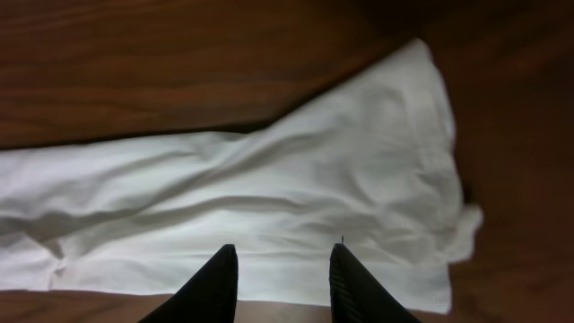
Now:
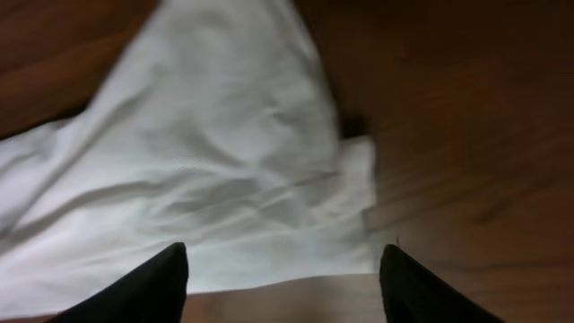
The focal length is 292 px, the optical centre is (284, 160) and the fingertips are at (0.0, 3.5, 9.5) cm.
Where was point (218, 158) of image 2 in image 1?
[358, 195]
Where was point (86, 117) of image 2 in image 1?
[256, 138]
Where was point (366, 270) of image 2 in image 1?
[442, 310]
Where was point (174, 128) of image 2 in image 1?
[334, 165]
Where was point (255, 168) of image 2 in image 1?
[382, 209]
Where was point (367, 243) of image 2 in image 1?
[448, 288]
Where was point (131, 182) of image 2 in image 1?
[274, 197]
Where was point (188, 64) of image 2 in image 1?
[364, 122]
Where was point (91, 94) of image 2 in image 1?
[271, 121]
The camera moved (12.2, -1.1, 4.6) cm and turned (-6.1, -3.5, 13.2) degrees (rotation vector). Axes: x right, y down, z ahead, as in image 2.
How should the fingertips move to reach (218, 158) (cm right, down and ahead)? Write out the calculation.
Same point in image 1: (358, 195)
Lens distortion: small
Corrected for the turn = (358, 195) rotated by (6.1, 3.5, -13.2) degrees = (379, 144)
Parallax in x = 379 - 218 = 161 px
Pixels from centre = 379 - 284 = 95 px
Depth = (focal length · move right - pixels from centre · move ahead) / parallax = (292 · 12.2 - 95 · 4.6) / 161 = (3562.4 - 437) / 161 = 3125.4 / 161 = 19.4 cm
Right of the camera = (x - centre x) · depth / focal length = (218 - 284) · 19.4 / 292 = -4.4 cm
Down from the camera = (y - centre y) · depth / focal length = (158 - 160) · 19.4 / 292 = -0.1 cm
From the fingertips = (right, down, depth) - fingertips = (-4.4, -0.1, 19.4) - (0.0, 3.5, 9.5) = (-4.4, -3.6, 9.9) cm
Between the fingers? no
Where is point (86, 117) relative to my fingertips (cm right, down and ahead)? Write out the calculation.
Same point in image 1: (256, 138)
Lens distortion: small
Corrected for the turn = (256, 138) rotated by (6.1, 3.5, -13.2) degrees = (266, 112)
Parallax in x = 266 - 86 = 180 px
Pixels from centre = 266 - 284 = -18 px
Depth = (focal length · move right - pixels from centre · move ahead) / parallax = (292 · 12.2 - (-18) · 4.6) / 180 = (3562.4 - (-82.8)) / 180 = 3645.2 / 180 = 20.3 cm
Right of the camera ≈ -14.0 cm
Down from the camera ≈ -3.0 cm
From the fingertips = (right, down, depth) - fingertips = (-14.0, -3.0, 20.3) - (0.0, 3.5, 9.5) = (-14.0, -6.5, 10.8) cm
Between the fingers? no
